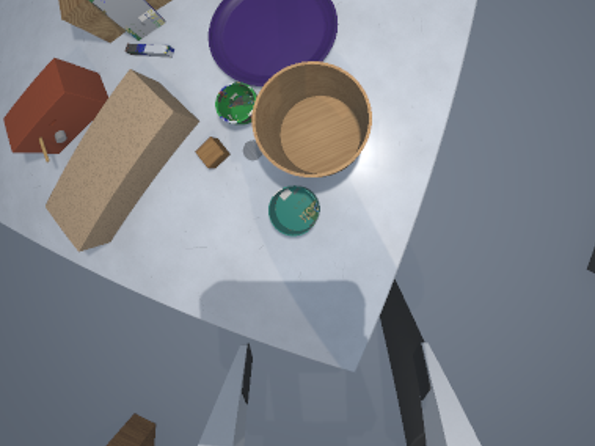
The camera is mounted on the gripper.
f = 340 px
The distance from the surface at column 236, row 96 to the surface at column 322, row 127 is 4.3 inches.
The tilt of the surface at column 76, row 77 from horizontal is 90 deg.
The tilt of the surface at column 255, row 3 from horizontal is 1 deg.
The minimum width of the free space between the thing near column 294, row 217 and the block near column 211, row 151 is 3.0 inches.
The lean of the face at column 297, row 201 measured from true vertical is 90 deg.
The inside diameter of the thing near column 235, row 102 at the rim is 1.7 inches.
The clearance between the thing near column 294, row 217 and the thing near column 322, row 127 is 0.5 inches.
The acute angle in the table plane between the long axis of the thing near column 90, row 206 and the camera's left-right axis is 46 deg.
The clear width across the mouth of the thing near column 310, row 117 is 3.8 inches.
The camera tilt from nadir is 11 deg.
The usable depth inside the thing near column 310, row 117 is 4.1 inches.
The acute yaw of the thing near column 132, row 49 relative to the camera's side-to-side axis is 15 deg.
